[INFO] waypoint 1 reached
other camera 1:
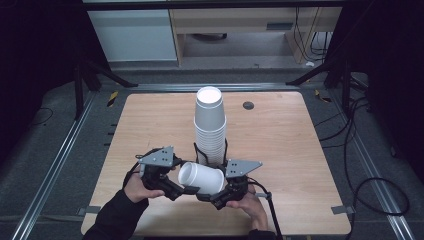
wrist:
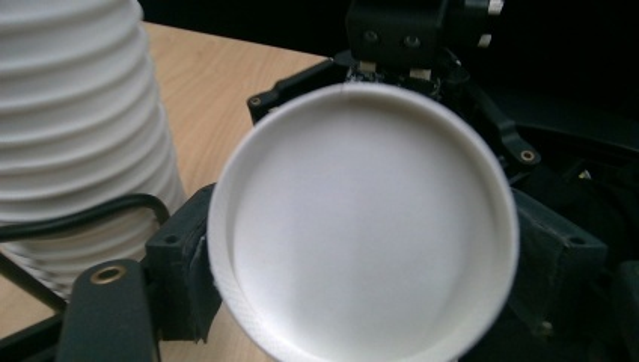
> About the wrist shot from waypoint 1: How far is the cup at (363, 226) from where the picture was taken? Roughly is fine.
3 inches, roughly.
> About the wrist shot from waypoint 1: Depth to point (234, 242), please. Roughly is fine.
Approximately 3 inches.
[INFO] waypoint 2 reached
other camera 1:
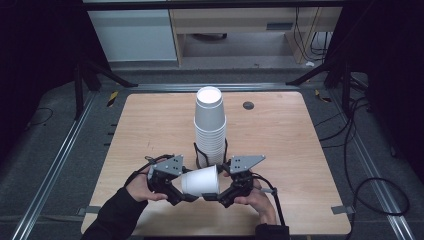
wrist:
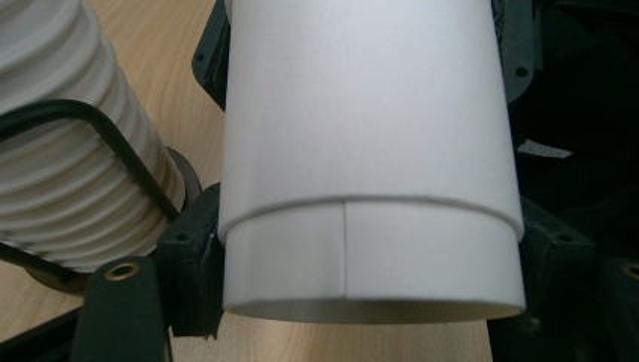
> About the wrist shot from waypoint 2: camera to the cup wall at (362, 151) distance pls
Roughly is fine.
2 inches or so.
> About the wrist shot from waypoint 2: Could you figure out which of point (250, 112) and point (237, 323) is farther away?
point (237, 323)
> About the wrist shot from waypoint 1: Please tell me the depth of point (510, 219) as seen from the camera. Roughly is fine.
Roughly 3 inches from the viewpoint.
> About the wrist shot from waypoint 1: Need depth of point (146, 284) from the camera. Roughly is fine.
Looks like 3 inches.
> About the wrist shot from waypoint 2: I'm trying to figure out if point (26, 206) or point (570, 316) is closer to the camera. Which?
point (570, 316)
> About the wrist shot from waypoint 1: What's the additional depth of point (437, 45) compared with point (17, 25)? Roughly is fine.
That's about 2 inches.
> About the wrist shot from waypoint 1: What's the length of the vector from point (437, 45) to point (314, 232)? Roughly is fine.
It comes to 4 inches.
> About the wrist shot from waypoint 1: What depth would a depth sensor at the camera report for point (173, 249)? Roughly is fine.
I'd say 3 inches.
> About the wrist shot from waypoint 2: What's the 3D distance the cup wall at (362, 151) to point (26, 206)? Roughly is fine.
Roughly 5 inches in a straight line.
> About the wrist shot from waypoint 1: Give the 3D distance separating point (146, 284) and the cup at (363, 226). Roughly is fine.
Approximately 2 inches.
